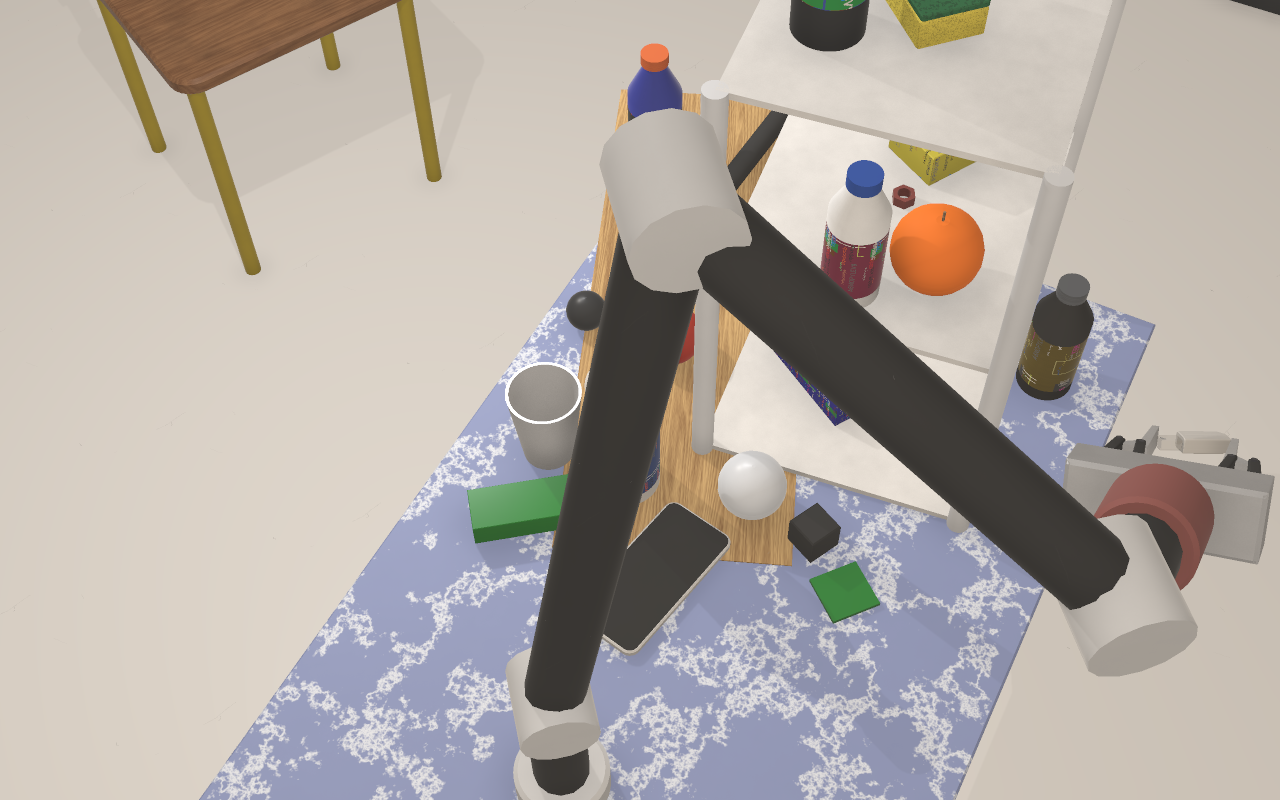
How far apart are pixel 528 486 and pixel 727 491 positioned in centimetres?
19.4

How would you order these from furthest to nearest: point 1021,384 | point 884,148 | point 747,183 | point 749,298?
point 747,183 > point 1021,384 > point 884,148 > point 749,298

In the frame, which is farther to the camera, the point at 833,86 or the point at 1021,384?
the point at 1021,384

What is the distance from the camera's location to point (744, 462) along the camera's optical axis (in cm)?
147.9

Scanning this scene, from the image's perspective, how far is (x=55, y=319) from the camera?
272.3 centimetres

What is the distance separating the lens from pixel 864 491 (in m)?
1.53

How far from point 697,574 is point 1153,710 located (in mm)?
1092

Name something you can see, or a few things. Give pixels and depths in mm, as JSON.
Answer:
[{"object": "plug", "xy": [1194, 442], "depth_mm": 1111}, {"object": "bottle", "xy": [1056, 340], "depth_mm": 1521}]

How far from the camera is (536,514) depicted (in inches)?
58.78

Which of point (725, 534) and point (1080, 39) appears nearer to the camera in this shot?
point (1080, 39)

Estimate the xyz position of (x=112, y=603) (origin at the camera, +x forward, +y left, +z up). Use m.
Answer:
(2.392, 0.810, -0.312)

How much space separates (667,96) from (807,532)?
509 millimetres

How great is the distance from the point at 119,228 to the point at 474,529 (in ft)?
5.37

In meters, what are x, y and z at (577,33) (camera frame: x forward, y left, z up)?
(3.143, 0.126, 0.739)

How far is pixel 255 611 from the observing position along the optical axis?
238.1cm

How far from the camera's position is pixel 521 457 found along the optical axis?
1.57m

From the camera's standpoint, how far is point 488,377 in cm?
263.8

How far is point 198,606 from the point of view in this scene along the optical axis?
238.7 centimetres
